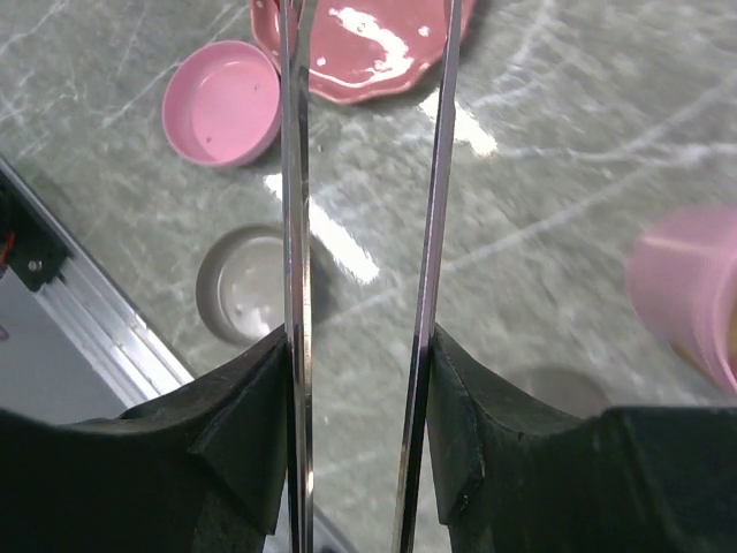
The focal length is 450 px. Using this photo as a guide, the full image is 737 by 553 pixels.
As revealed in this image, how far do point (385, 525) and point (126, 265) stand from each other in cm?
36.8

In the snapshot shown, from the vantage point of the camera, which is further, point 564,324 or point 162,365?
point 162,365

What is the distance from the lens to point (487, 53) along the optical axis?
1.141 ft

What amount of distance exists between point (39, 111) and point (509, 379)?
557mm

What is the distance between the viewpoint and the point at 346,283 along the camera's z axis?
401 mm

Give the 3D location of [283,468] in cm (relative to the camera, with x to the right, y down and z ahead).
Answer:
(-2.5, 5.1, 11.9)

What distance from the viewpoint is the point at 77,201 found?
0.484m

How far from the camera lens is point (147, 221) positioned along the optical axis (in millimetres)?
459

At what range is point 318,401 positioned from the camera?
422 millimetres

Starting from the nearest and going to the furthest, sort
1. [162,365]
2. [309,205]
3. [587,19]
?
[587,19]
[309,205]
[162,365]

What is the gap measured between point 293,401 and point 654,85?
33.7 centimetres

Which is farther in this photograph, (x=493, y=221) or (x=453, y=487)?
(x=493, y=221)

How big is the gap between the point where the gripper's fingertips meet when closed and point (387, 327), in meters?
0.247

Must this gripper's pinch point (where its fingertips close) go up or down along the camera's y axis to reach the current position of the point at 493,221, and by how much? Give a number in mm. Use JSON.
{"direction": "up", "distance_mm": 60}

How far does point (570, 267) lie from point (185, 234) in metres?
0.354

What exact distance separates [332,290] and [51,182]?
1.150 feet

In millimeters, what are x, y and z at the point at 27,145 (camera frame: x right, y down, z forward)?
(-390, -143, 499)

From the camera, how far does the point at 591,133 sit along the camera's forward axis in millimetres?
332

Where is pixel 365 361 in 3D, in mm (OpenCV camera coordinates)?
(-10, 77, 403)

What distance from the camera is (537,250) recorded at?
352 millimetres

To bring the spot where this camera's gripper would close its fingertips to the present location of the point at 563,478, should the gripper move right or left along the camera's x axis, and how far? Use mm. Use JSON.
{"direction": "right", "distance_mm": 23}

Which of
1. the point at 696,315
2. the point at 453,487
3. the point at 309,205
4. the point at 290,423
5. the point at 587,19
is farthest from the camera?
the point at 309,205

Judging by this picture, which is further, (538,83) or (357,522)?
(357,522)

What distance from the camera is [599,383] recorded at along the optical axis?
34.8 cm

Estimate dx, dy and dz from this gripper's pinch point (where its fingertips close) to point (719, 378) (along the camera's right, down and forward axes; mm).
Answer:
(158, 28, 50)

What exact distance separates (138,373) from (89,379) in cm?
7.3

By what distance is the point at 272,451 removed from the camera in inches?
4.16
